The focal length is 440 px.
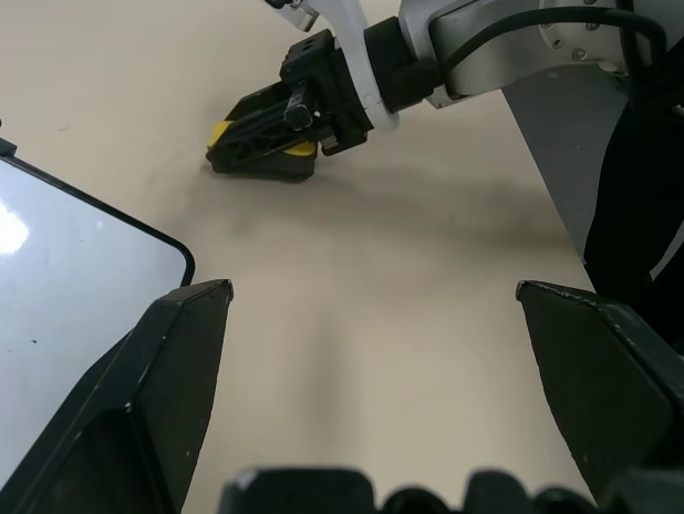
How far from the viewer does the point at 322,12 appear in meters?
0.216

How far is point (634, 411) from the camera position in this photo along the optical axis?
0.210 ft

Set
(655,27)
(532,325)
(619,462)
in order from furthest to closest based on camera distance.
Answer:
(655,27)
(532,325)
(619,462)

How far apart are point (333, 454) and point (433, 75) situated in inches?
7.43

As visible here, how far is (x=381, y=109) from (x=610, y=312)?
185mm

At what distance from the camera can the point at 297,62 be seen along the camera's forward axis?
0.767 ft

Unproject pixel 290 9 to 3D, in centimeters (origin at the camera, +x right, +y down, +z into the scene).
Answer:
(-2.7, -12.8, 22.3)

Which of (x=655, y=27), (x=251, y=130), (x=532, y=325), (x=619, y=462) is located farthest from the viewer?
(x=251, y=130)

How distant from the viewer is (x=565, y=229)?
0.291 m

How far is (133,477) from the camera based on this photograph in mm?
62

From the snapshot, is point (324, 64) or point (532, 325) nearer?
point (532, 325)

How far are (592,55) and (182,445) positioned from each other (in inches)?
9.40

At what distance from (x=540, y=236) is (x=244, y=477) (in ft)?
0.891

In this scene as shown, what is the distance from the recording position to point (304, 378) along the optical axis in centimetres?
20.4

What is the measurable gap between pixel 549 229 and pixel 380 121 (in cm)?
13.7

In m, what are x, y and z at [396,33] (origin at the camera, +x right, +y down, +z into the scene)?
(0.028, -0.114, 0.221)

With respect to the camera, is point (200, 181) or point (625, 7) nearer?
point (625, 7)

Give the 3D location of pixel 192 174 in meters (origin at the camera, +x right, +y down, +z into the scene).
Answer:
(-0.102, -0.056, 0.297)

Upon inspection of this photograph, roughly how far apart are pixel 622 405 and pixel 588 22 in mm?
189

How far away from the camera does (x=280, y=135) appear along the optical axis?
0.831 ft

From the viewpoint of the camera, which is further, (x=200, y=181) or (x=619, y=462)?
(x=200, y=181)

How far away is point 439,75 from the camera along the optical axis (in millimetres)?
226

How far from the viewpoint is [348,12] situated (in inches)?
8.37
